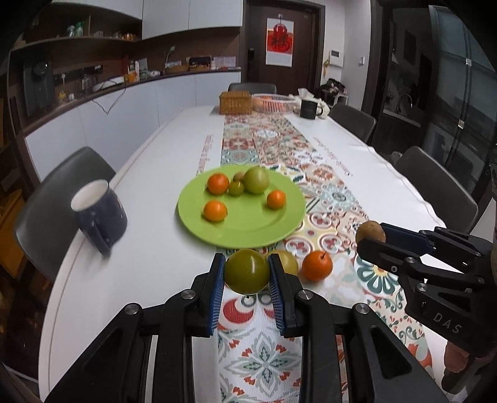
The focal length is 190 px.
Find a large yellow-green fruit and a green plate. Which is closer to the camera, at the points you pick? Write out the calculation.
Large yellow-green fruit: pixel (256, 178), depth ≈ 33.5 cm
Green plate: pixel (251, 224), depth ≈ 30.3 cm
Compare the depths: 30.3 < 33.5
Closer to the camera: green plate
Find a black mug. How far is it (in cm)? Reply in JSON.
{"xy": [97, 207], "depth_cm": 21.8}
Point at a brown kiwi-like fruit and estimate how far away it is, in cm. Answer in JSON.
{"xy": [371, 230], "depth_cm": 13.2}
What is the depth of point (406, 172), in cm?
47.7
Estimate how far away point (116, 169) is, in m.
1.067
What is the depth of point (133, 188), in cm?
38.5
